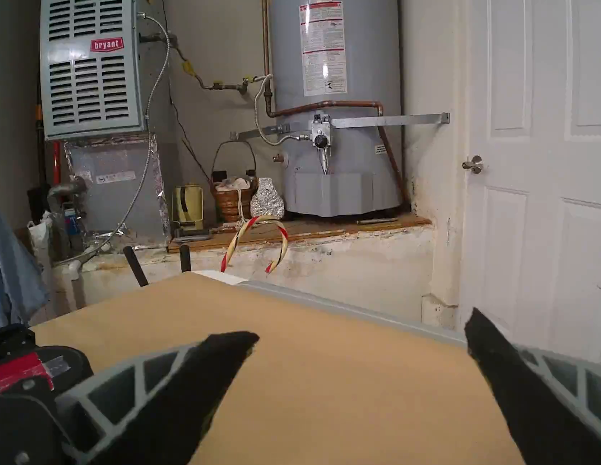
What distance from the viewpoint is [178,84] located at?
185.9cm

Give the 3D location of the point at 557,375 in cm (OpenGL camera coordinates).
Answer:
(5.9, -3.4, -6.8)

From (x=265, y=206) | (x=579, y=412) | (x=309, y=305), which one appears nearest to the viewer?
(x=579, y=412)

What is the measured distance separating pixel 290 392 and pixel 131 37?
4.419ft

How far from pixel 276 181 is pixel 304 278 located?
62.0cm

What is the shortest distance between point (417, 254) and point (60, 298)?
4.770 ft

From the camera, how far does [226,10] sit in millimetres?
1853

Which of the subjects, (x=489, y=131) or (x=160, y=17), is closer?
(x=489, y=131)

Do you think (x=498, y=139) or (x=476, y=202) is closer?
(x=498, y=139)

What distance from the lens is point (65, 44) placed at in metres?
1.15

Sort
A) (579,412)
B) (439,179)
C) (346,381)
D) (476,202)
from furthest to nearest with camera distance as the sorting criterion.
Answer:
1. (439,179)
2. (476,202)
3. (346,381)
4. (579,412)

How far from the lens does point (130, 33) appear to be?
1179 millimetres

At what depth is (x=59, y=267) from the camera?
1264 mm

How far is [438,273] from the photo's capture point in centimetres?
155.5

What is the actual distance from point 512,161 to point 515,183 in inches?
2.99

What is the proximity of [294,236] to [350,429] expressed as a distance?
1.22m

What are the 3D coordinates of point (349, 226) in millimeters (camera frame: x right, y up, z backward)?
(211, 33, -1547)

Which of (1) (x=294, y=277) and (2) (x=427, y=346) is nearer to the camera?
(2) (x=427, y=346)

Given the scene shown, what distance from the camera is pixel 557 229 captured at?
0.91 meters

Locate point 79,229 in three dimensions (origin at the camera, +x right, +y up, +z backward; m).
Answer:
(-0.905, 0.014, -1.442)

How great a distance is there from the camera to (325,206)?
1.55 meters

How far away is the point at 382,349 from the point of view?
308 mm

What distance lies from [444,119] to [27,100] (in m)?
1.83
